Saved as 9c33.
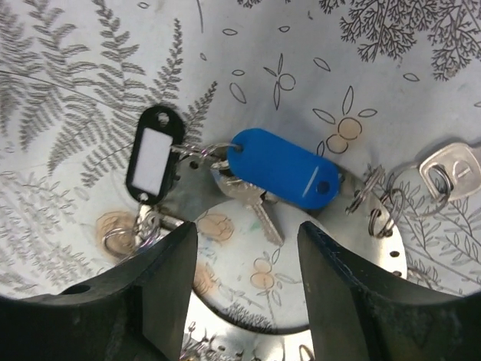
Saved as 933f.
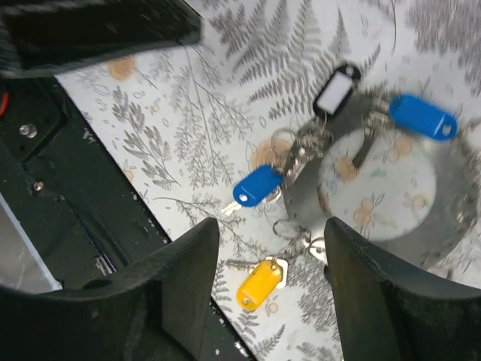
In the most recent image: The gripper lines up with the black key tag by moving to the right.
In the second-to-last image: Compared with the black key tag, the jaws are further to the right in the image.
